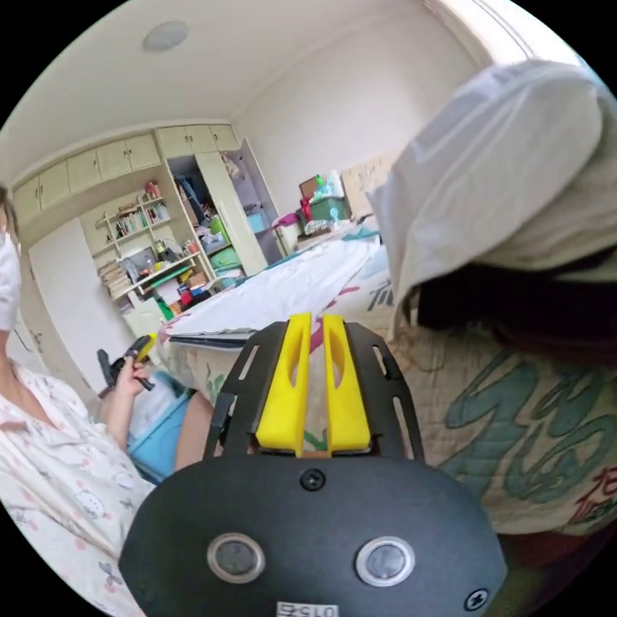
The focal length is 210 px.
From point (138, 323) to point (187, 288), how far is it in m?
1.23

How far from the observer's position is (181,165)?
10.966 ft

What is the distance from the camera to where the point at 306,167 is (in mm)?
3852

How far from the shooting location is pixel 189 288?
3661 millimetres

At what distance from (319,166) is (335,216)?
57.81 inches

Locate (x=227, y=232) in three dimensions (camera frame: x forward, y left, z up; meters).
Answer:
(4.026, 1.681, 1.604)

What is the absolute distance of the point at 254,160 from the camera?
4292mm

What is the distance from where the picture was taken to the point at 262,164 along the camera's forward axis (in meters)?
4.27

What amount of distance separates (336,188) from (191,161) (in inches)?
123.81

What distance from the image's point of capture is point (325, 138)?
333.6cm

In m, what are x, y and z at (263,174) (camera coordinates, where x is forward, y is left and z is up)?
(4.389, 1.095, 3.240)

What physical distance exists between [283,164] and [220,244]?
7.416ft

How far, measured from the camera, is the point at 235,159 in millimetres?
4353

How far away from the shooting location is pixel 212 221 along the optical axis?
3952mm

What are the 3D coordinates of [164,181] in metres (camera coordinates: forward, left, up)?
(3.124, 2.844, 2.556)

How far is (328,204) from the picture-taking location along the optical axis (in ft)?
11.05
